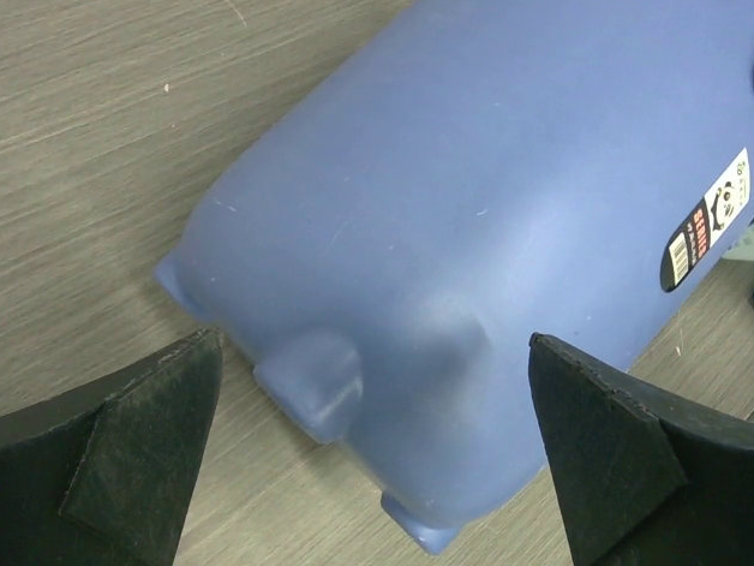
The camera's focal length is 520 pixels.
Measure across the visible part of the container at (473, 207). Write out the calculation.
True size ≈ 17.5 cm
Opposite edges: (376, 37), (665, 323)
Apparent size = √((665 − 376)² + (323 − 37)²) = 407 px
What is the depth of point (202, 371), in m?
0.133
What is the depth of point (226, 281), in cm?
19.4
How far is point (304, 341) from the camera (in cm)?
18.1
